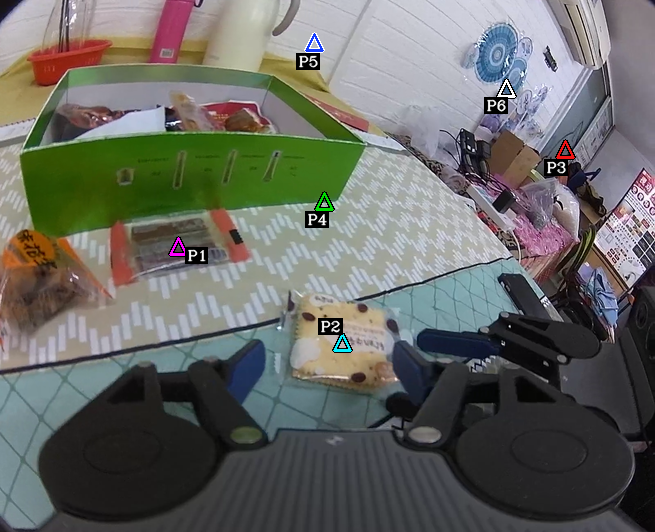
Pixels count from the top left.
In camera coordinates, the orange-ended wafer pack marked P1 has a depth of 176 millimeters.
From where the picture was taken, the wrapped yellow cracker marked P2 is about 176 millimeters away.
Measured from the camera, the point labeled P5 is 631 millimeters away.
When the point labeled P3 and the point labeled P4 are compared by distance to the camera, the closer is the point labeled P4.
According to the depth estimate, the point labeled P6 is 1097 millimeters from the camera.
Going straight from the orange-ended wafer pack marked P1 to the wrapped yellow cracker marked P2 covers 119 millimeters.
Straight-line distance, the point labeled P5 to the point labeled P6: 1026 millimeters.
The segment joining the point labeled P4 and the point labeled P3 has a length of 2882 millimeters.
